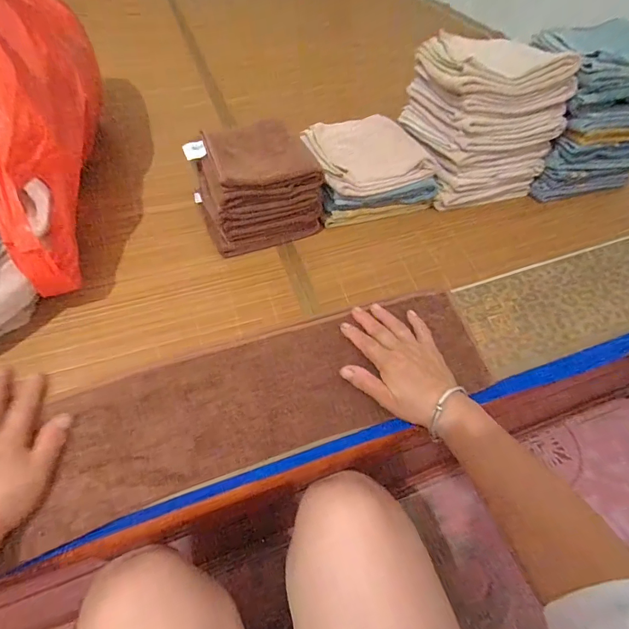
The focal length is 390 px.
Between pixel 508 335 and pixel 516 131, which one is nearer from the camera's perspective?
pixel 508 335

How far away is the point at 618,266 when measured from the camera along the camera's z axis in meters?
0.540

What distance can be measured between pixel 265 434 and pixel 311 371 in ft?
0.285

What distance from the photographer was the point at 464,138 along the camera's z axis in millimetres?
543

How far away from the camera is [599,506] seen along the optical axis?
82.6 centimetres

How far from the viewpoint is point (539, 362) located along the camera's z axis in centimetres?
47.6

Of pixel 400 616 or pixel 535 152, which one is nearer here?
pixel 400 616

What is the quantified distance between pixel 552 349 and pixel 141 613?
1.745 feet

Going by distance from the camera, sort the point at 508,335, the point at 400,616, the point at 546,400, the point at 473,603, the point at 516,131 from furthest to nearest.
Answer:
the point at 546,400, the point at 473,603, the point at 516,131, the point at 508,335, the point at 400,616

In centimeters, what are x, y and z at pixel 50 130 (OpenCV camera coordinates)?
(-29.3, -20.4, 42.8)

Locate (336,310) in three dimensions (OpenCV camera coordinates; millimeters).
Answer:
(27, -5, 490)

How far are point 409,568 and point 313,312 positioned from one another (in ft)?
0.971

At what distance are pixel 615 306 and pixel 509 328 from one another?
0.157m

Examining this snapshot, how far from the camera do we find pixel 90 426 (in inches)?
15.22

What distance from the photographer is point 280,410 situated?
0.413m

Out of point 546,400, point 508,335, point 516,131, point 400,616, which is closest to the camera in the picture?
point 400,616

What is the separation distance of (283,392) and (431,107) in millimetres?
481

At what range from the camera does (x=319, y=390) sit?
1.410ft

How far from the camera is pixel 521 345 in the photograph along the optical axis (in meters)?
0.481

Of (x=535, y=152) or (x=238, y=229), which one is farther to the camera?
(x=535, y=152)

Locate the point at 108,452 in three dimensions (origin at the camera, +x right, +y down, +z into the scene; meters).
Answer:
(-0.202, 0.135, 0.378)

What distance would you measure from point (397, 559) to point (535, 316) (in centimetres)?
33.5

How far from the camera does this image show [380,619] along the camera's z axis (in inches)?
14.92
